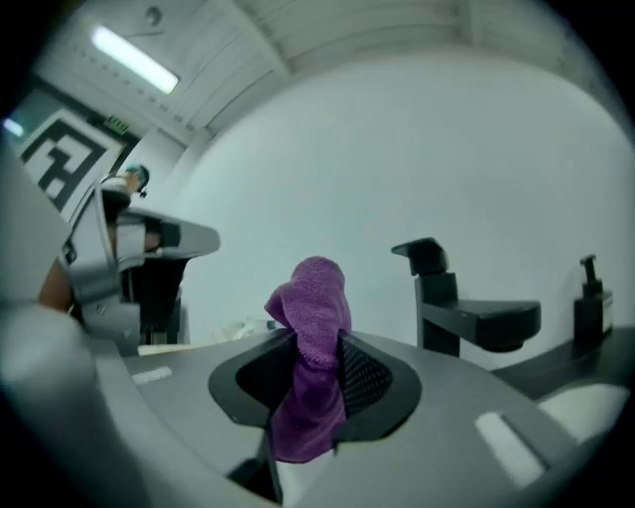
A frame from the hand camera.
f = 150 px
Operator: Which of the point at column 300, row 208 or the point at column 239, row 160 is the shorter distance from the camera?
Robot: The point at column 300, row 208.
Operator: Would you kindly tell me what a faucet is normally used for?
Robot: It is normally used to supply and control running water, such as for washing.
Operator: What distance is the point at column 357, row 180 from the camera at?
Robot: 29.4 centimeters.
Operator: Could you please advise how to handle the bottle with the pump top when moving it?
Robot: Hold its body and keep it upright.
Operator: The point at column 420, row 157 or the black faucet seen at column 446, row 299, farther from camera?
Robot: The point at column 420, row 157.
Operator: Which has the larger depth value, the purple cloth seen at column 311, row 287 or the point at column 332, row 228?
Robot: The point at column 332, row 228.
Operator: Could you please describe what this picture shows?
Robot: A gripper is holding a purple cloth in front of a white wall, with a black faucet and a dark pump bottle to the right and a person partly visible beside grey equipment to the left.
